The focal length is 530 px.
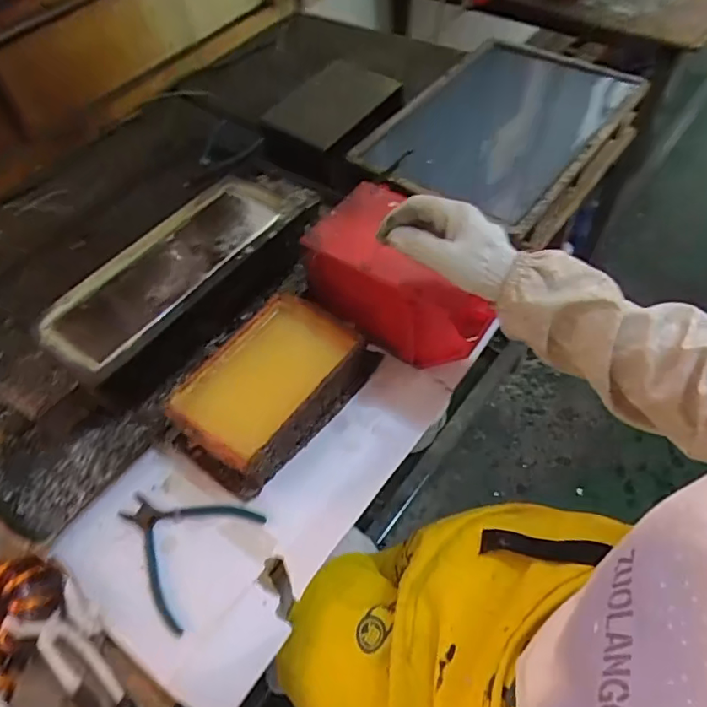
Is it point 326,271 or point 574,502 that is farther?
point 574,502

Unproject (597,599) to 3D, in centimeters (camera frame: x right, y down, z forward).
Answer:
(12.7, 12.8, 27.5)

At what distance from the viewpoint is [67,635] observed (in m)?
0.497

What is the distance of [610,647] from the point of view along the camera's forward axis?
24.7 centimetres

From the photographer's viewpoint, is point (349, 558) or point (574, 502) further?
point (574, 502)

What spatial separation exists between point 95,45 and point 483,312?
91.6 centimetres

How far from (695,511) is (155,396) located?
1.832 ft

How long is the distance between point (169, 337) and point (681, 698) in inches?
24.87

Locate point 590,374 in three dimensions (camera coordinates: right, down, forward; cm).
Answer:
(20.4, 1.8, 45.8)

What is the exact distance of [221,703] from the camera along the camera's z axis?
0.471 meters

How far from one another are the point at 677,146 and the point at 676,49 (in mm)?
1084

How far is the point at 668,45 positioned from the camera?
1115mm

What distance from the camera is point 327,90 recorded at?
0.945m

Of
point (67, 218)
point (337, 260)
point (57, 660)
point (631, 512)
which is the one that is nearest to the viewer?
point (57, 660)

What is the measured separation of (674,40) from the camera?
43.77 inches

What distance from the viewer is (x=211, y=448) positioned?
21.07 inches

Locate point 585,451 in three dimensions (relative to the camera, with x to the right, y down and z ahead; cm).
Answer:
(60.1, 25.4, 137.2)

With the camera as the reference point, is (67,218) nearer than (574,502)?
Yes

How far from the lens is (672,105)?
6.085ft

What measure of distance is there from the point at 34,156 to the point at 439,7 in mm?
971

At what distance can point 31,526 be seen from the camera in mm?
551

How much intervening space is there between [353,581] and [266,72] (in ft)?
3.100

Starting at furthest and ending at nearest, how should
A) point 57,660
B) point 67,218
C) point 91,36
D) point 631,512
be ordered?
1. point 631,512
2. point 91,36
3. point 67,218
4. point 57,660
